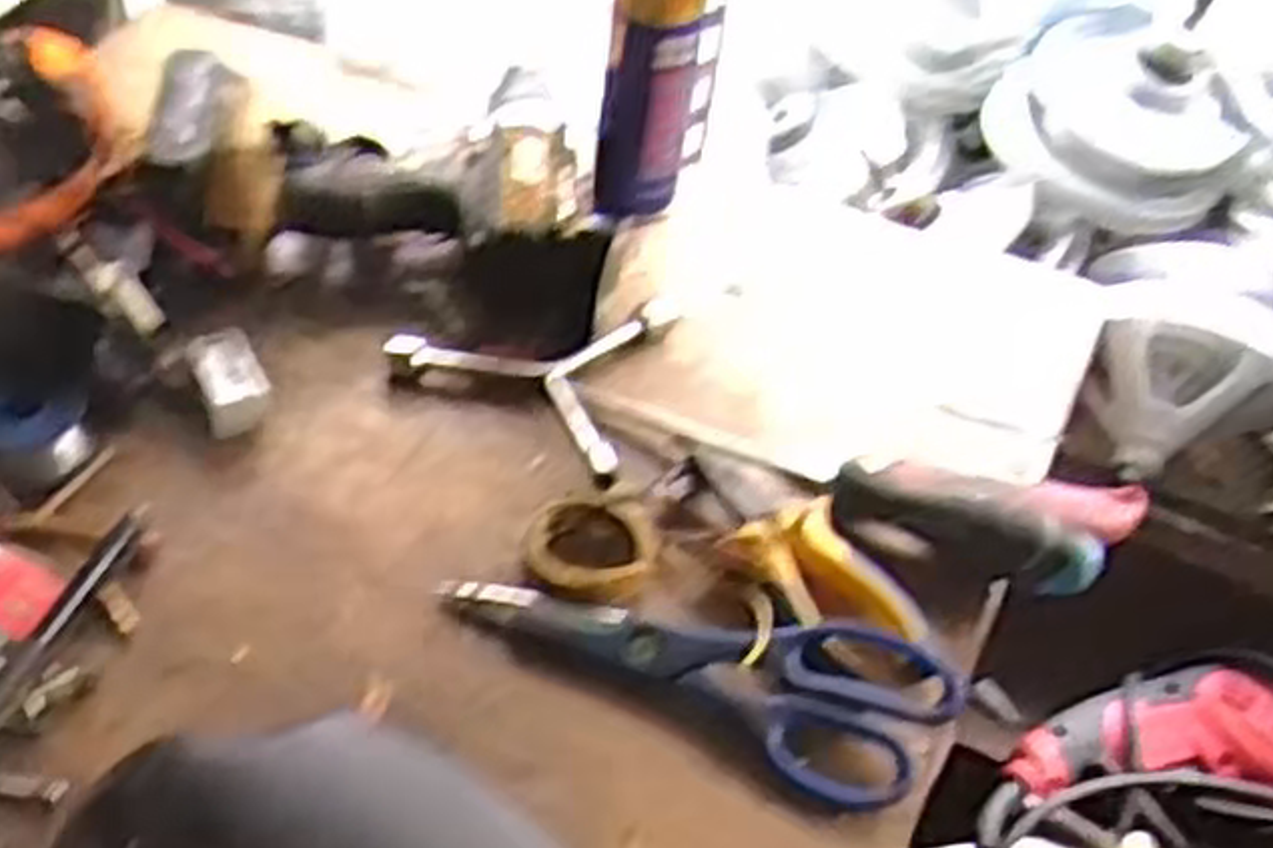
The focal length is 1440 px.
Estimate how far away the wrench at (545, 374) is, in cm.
69.9
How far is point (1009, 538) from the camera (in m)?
0.61
